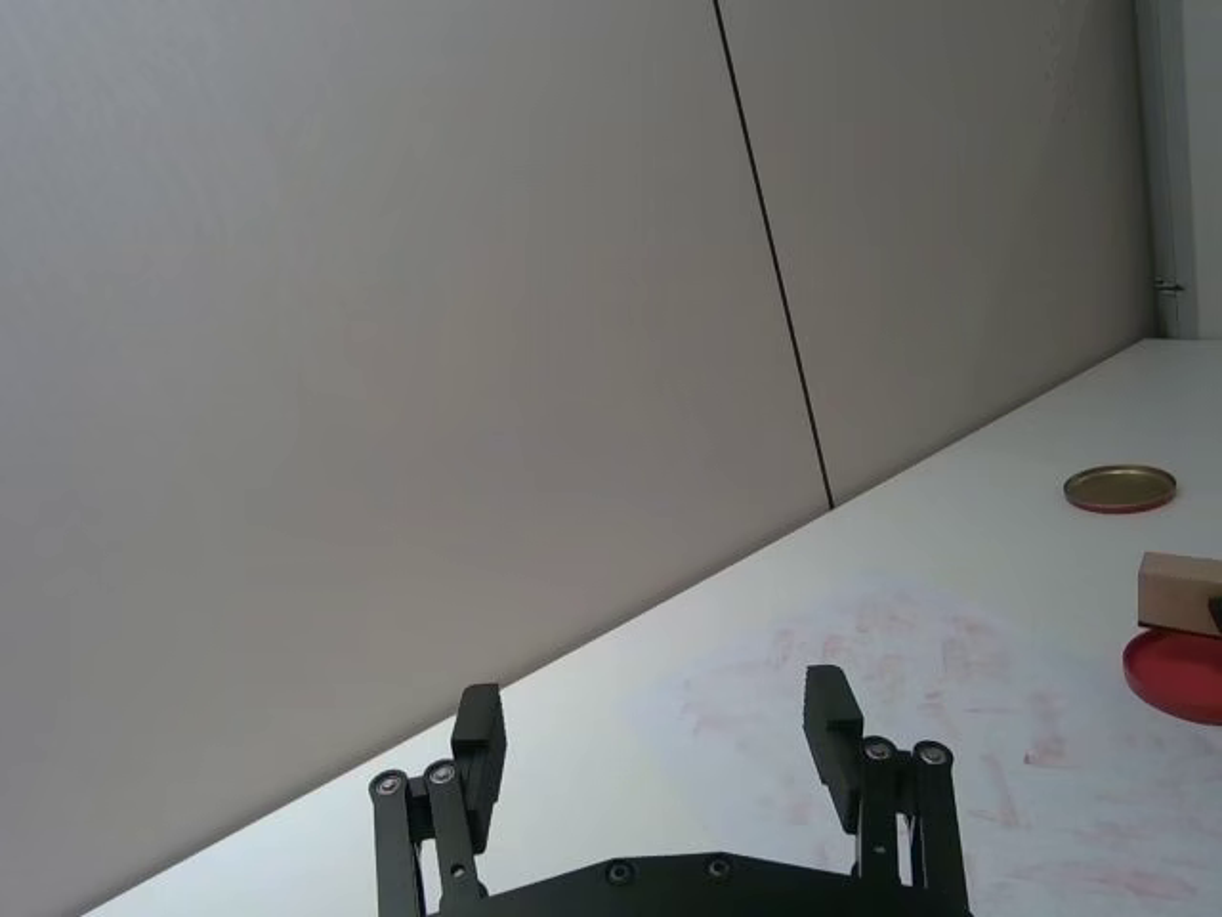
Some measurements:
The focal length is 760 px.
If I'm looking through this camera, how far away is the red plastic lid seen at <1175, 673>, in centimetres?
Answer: 34.4
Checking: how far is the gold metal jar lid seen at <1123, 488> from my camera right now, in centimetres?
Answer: 51.7
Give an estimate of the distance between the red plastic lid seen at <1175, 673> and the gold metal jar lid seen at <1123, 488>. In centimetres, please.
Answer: 21.1
